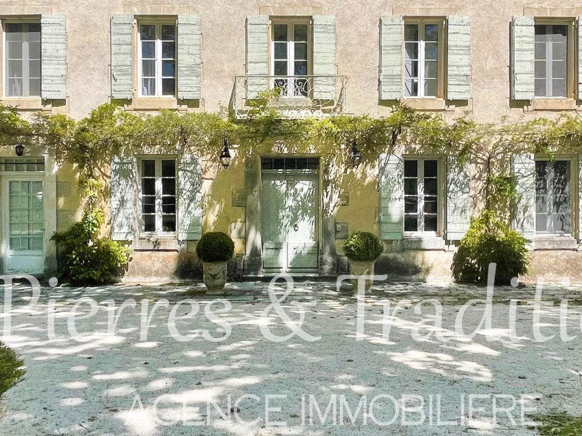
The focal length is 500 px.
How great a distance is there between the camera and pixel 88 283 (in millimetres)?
9263

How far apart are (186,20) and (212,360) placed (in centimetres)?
693

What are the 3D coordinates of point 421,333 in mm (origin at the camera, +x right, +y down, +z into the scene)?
(1501, 1324, 5765)

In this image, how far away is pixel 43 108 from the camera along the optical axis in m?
9.46

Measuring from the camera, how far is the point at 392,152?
370 inches

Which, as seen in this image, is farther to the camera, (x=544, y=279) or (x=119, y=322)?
(x=544, y=279)

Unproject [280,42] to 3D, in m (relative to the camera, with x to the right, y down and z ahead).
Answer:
(-0.19, -3.41, 9.66)

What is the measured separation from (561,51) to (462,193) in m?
3.45

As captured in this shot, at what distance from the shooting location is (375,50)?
9.44 meters

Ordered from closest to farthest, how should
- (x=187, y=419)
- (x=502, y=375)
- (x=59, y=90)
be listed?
(x=187, y=419), (x=502, y=375), (x=59, y=90)

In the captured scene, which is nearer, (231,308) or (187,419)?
(187,419)

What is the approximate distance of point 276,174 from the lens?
966cm

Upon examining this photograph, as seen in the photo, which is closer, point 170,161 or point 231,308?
point 231,308

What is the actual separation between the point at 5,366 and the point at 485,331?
512 centimetres

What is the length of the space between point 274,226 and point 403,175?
8.68 ft

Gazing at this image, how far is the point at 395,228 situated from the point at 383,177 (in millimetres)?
998

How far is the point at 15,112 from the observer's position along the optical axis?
9.27 meters

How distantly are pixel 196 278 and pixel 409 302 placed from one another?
408 cm

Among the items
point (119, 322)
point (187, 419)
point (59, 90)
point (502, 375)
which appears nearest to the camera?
point (187, 419)

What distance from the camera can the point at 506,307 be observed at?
7298 millimetres

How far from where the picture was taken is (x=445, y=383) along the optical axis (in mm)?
4140

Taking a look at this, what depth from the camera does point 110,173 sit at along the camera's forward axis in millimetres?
9504

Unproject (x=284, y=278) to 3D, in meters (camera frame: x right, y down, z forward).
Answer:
(-0.11, 1.14, 9.43)
